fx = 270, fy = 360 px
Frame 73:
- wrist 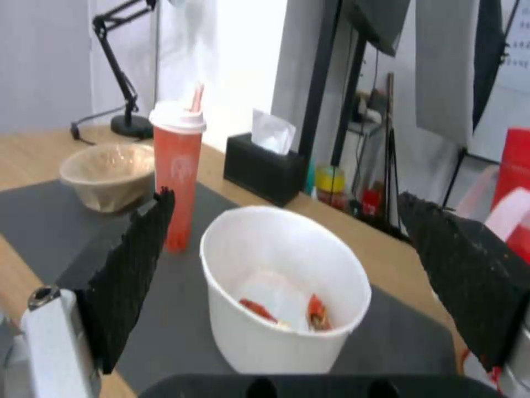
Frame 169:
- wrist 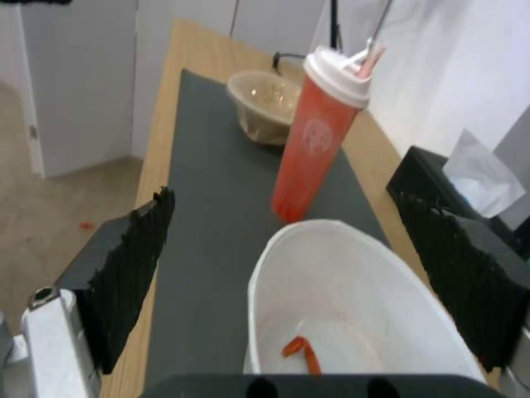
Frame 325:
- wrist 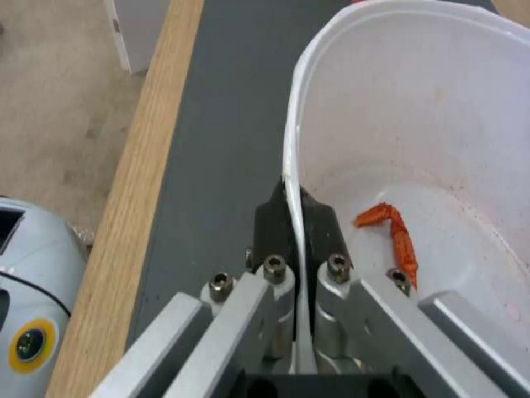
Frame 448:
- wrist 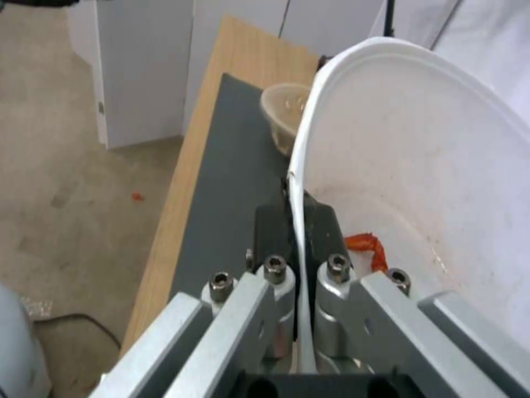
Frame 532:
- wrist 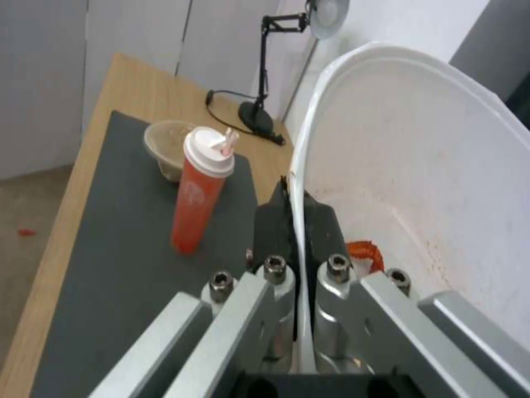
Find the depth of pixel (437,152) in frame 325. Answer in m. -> 0.215
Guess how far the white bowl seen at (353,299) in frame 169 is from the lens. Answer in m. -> 0.346
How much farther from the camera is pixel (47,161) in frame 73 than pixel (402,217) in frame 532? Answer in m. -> 0.445
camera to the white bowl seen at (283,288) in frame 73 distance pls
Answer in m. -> 0.488
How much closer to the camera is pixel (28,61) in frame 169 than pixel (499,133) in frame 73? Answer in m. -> 1.338
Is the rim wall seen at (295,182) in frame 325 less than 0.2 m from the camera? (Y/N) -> Y
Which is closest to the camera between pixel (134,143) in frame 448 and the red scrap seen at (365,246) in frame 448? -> red scrap seen at (365,246) in frame 448
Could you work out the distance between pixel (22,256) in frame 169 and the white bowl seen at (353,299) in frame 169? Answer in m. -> 1.217
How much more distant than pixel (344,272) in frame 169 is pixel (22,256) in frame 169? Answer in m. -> 0.657
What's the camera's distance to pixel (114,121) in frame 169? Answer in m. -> 1.347
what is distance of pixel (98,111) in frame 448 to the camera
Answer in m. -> 1.305
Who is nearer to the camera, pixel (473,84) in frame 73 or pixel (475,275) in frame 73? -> pixel (475,275) in frame 73
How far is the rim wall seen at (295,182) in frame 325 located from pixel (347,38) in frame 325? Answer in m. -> 0.087
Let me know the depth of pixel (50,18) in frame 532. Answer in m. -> 1.115
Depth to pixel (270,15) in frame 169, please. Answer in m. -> 1.215
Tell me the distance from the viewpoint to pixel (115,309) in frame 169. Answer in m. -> 0.080
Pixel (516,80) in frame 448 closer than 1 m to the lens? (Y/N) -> Y
